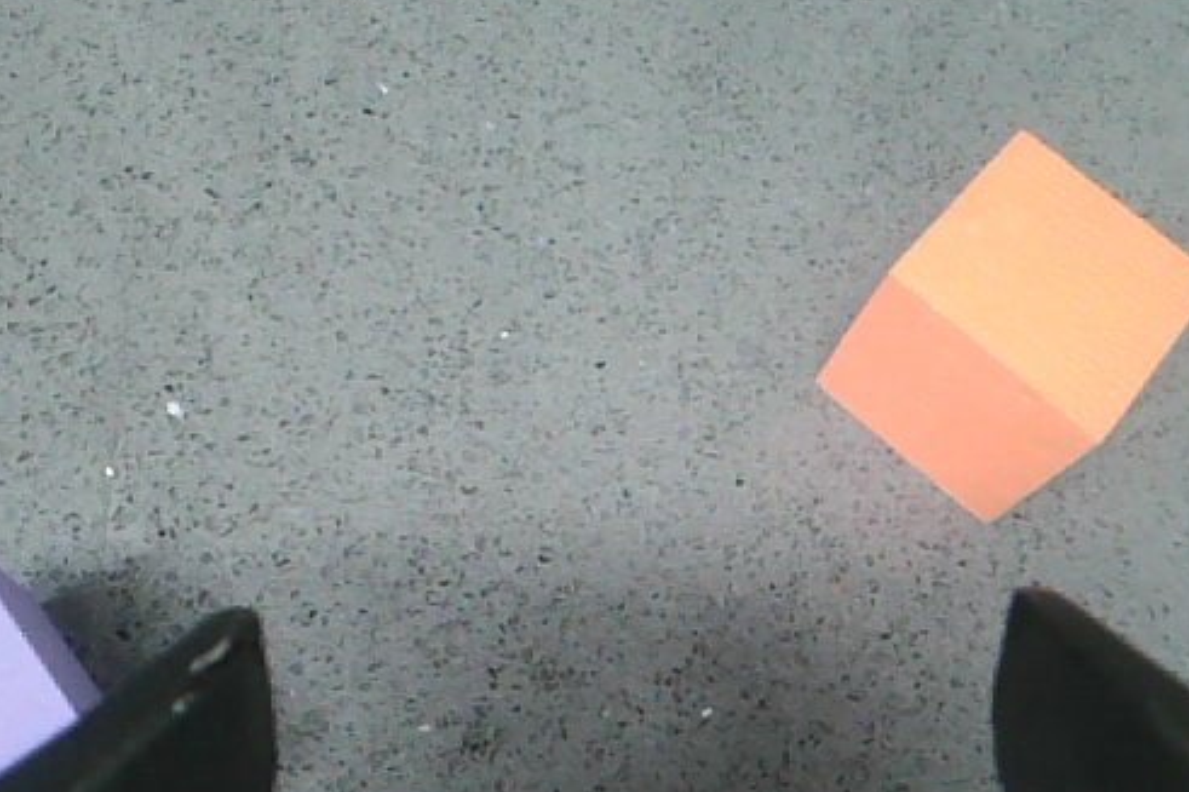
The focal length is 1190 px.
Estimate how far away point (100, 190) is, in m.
0.316
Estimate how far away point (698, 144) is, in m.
0.356
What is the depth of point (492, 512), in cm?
29.7
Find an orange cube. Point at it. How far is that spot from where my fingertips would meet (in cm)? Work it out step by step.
Where the fingertips would meet: pixel (662, 691), depth: about 11.7 cm
Orange cube: pixel (1018, 330), depth: about 27.4 cm
Forward = object depth - fingertip depth = 27.4 - 11.7 = 15.7 cm
Right of the fingertips: about 8.6 cm
Down from the fingertips: about -4.0 cm
Distance = sqrt(forward^2 + right^2 + down^2) = sqrt(15.7^2 + 8.6^2 + (-4.0)^2) = 18.3 cm
